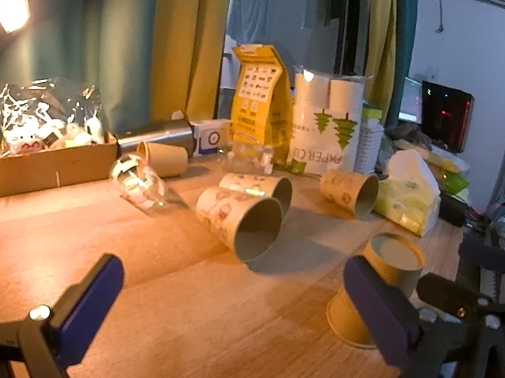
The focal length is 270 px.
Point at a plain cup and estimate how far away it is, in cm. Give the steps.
Location: (244, 238)
Endpoints: (215, 187), (272, 243)
Span in pixels = sqrt((272 - 215)**2 + (243 - 187)**2) = 80 px
Actual span ~ 9.5 cm
Depth = focal length * actual span / span in pixels = 270 * 9.5 / 80 = 32.1 cm
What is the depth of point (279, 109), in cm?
56.3
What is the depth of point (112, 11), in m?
0.381
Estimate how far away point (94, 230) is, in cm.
30.4
